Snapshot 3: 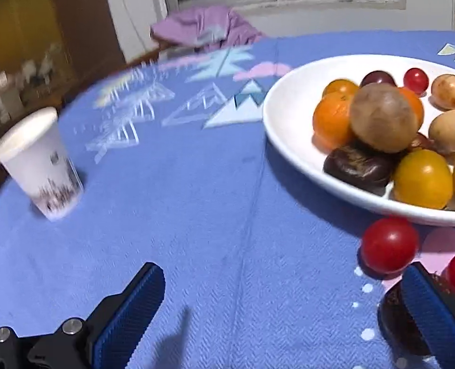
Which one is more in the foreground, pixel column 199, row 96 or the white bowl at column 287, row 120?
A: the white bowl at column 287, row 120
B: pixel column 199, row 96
A
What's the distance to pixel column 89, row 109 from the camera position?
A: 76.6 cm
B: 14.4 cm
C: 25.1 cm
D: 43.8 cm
D
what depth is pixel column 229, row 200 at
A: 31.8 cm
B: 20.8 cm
B
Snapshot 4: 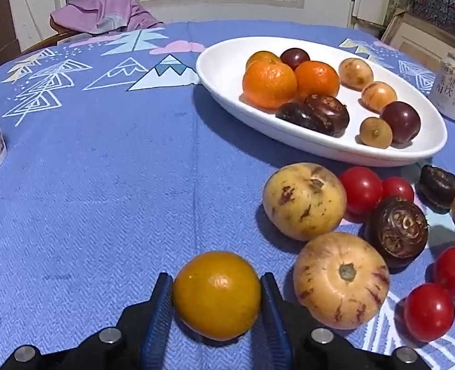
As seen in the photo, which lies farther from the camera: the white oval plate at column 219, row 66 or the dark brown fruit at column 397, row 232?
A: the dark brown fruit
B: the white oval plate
B
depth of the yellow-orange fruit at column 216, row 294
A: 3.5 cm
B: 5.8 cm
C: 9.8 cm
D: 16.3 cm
C
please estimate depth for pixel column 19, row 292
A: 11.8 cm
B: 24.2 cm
A
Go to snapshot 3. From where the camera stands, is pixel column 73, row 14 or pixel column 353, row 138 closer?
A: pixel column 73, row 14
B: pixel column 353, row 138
B
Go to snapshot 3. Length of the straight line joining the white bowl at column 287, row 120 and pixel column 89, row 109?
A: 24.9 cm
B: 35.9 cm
B
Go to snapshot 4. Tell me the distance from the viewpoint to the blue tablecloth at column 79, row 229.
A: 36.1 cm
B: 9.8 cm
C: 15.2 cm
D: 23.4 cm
C
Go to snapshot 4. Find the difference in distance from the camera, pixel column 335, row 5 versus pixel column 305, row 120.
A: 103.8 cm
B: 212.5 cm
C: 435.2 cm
A
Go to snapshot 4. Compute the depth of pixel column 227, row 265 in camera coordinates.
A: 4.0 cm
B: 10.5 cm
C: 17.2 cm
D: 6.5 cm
B
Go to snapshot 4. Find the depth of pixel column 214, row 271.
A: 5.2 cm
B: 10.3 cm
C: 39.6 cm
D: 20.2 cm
B
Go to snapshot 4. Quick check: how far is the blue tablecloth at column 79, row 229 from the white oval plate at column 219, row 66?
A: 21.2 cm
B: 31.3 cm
A
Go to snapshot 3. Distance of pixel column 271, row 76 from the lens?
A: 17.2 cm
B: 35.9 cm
B
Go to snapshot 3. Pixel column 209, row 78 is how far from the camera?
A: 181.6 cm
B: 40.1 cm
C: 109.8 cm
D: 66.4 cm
B
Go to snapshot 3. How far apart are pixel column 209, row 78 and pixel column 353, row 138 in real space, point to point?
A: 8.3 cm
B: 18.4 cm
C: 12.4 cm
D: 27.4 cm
D
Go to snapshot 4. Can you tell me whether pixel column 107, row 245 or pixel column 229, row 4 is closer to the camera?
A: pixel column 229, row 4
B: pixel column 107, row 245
B
